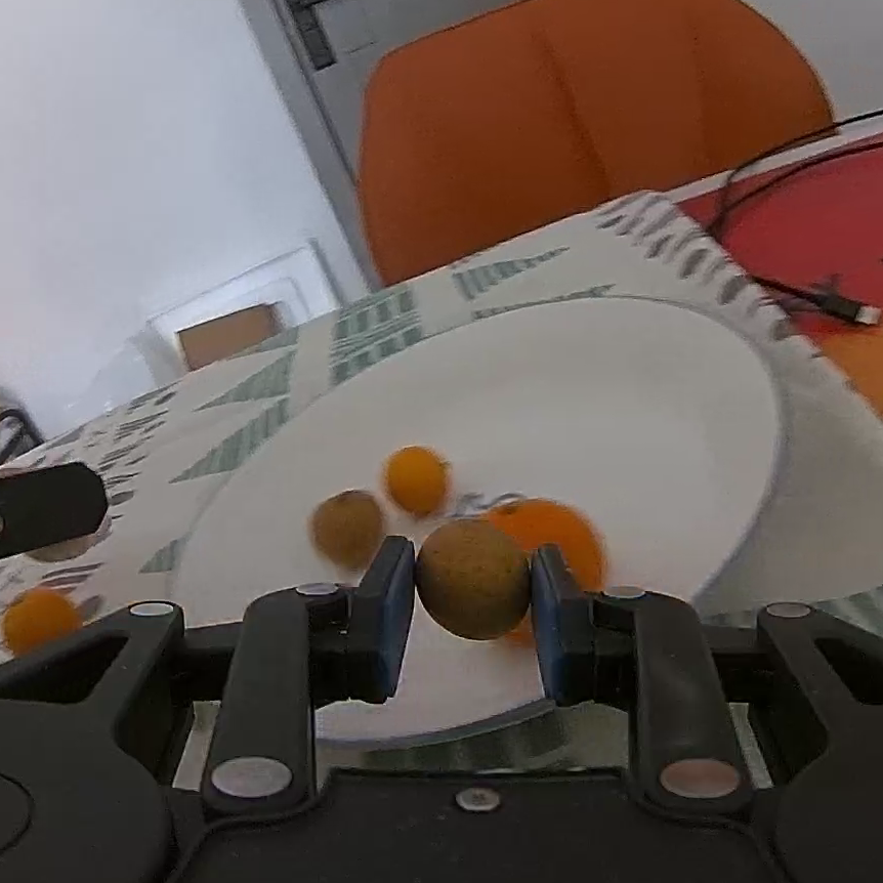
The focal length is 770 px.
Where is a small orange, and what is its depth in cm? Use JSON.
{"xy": [416, 479], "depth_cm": 26.9}
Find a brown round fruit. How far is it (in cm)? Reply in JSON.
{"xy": [470, 578], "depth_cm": 12.5}
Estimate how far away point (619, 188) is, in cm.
75.9
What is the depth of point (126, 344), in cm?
162.3
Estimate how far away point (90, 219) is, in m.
1.615
